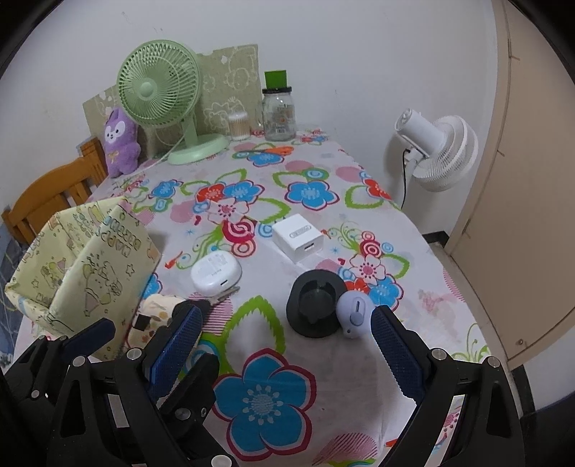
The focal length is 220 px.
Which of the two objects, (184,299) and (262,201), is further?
(262,201)

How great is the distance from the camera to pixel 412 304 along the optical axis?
0.19 m

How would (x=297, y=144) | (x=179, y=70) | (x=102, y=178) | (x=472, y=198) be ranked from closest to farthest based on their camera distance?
(x=179, y=70) < (x=297, y=144) < (x=102, y=178) < (x=472, y=198)

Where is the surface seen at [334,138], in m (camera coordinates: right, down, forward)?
(0.163, -0.360, 0.665)

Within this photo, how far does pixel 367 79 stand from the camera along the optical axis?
0.52 m

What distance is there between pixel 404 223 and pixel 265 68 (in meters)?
0.56

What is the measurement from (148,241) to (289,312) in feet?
0.60

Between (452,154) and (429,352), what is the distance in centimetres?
64.5

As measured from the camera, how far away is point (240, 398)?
0.14m

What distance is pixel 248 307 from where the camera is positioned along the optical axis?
20.3 centimetres

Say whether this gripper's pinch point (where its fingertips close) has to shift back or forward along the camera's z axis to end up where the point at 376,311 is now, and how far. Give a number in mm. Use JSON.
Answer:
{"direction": "back", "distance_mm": 23}

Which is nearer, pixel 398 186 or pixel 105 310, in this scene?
pixel 105 310

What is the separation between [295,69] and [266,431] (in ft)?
2.45

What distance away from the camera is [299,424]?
125 mm

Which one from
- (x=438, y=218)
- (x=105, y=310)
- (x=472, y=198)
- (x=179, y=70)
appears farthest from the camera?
(x=438, y=218)

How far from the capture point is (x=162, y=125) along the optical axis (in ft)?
1.27

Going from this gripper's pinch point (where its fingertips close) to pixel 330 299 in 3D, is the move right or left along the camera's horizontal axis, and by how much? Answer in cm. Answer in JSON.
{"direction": "right", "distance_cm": 4.1}

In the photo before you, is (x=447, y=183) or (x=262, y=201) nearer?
(x=262, y=201)

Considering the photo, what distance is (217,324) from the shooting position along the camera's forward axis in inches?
7.48

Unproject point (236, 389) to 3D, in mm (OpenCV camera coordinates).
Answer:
(-39, 115, 147)

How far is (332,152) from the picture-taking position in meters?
0.45

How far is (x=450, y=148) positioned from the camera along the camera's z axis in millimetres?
463

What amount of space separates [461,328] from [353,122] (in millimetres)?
684

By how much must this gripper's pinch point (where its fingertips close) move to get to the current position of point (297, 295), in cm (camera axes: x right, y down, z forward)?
(1.0, 1.0, 7.5)

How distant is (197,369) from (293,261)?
0.531 ft

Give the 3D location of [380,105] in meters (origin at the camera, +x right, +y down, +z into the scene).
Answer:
(0.322, -0.474, 0.588)

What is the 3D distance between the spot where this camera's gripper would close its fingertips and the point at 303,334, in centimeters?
6.4
